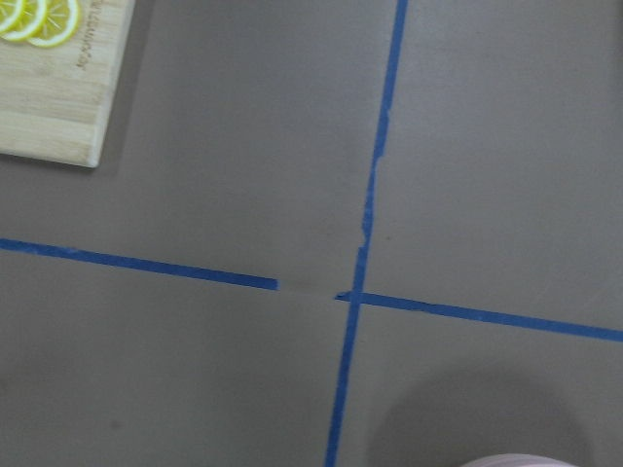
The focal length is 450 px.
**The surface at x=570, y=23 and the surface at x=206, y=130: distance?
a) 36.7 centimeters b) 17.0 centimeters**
a)

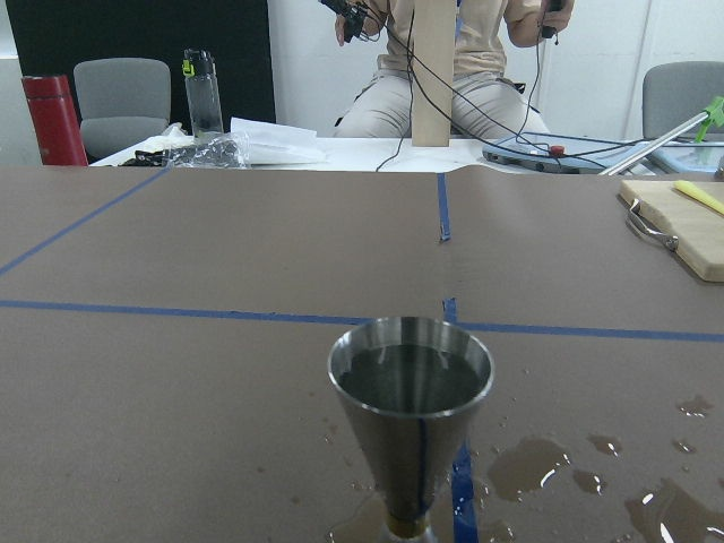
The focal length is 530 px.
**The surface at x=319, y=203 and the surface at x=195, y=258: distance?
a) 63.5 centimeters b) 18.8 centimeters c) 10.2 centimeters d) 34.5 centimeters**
b)

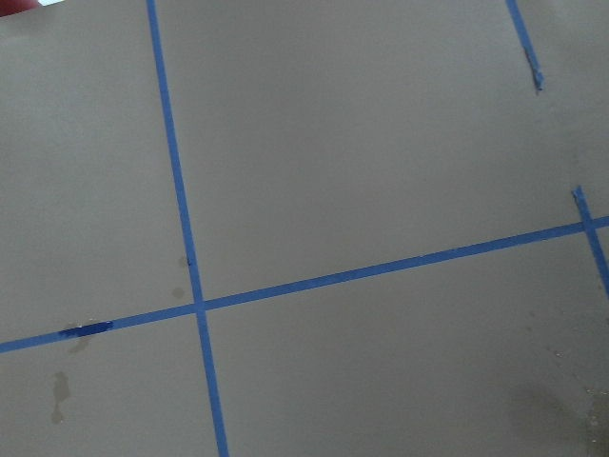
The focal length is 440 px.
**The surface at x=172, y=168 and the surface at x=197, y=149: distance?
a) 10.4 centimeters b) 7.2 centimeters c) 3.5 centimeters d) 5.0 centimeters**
c)

